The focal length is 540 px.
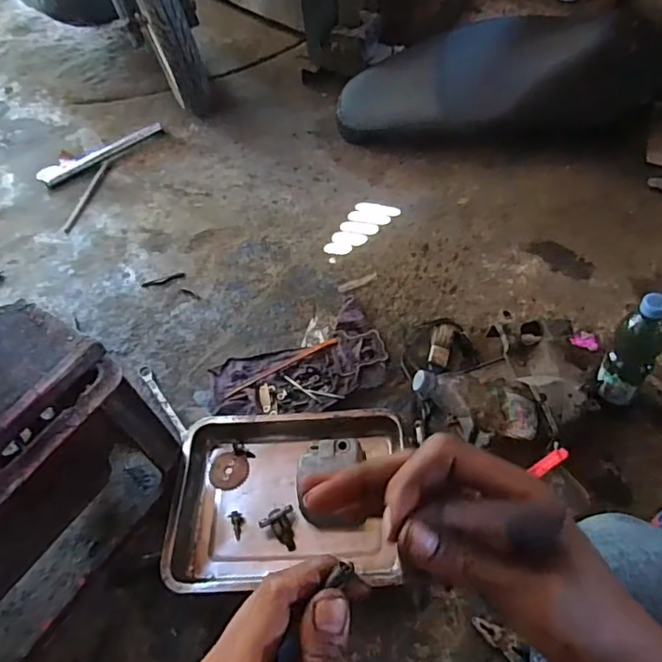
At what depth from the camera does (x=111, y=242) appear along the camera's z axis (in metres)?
1.261

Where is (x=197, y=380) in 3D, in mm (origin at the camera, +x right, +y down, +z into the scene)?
(-245, 92, 1012)

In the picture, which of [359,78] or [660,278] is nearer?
[660,278]

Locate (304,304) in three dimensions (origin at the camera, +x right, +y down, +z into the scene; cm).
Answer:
(-4.9, -5.2, 107.7)

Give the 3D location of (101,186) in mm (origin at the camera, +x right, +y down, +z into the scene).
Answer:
(-576, -365, 1397)

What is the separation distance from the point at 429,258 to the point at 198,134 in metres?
0.772

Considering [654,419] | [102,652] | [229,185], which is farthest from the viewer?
[229,185]

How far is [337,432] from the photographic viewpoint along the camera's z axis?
0.873 meters

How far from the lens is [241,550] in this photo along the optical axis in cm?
80.0

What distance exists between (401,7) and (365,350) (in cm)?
113.7

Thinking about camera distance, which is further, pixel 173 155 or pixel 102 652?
pixel 173 155

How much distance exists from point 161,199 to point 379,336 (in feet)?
2.315

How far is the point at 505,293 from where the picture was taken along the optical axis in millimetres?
1022

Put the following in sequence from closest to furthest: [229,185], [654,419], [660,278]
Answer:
[654,419] < [660,278] < [229,185]

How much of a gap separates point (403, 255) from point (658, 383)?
52.6 cm

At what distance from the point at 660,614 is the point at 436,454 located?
0.213 metres

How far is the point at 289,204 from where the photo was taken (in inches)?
50.94

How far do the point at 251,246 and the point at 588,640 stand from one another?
3.566 feet

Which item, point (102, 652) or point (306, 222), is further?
point (306, 222)

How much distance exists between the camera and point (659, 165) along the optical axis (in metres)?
1.172

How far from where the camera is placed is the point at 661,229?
1.061 meters

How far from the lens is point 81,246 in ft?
4.148

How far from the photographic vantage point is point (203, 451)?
0.871 metres
